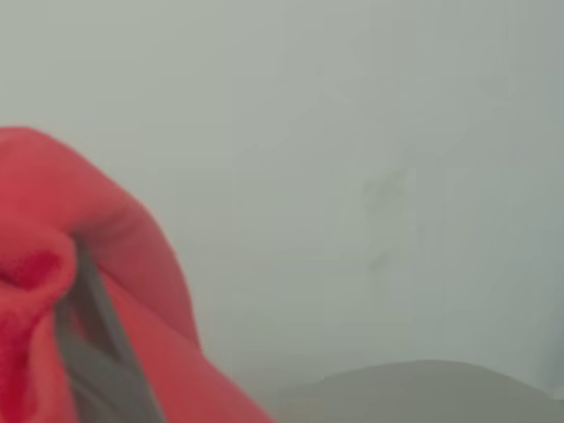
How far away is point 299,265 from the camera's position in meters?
0.771

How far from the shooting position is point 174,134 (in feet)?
2.054

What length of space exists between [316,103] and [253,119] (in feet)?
0.231

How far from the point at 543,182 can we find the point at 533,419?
0.338 meters

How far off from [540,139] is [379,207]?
0.227 metres

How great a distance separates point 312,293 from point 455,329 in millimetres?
243

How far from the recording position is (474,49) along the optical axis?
809mm

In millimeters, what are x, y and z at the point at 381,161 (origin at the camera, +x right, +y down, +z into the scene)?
(94, -52, 787)

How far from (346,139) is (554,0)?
28.2 cm

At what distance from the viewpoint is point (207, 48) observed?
618mm

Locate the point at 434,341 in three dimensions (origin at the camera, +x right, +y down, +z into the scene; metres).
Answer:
(0.172, 0.156, 0.945)

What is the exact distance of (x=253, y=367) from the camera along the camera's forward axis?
0.786 m

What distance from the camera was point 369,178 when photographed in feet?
2.580

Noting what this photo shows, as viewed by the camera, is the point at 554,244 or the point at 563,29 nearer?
the point at 563,29

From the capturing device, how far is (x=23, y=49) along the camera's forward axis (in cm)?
51.6

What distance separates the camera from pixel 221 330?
74.0cm

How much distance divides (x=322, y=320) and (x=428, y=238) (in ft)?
0.501

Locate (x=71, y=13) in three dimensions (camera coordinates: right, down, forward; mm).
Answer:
(-160, -157, 531)

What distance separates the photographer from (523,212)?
95.0 cm
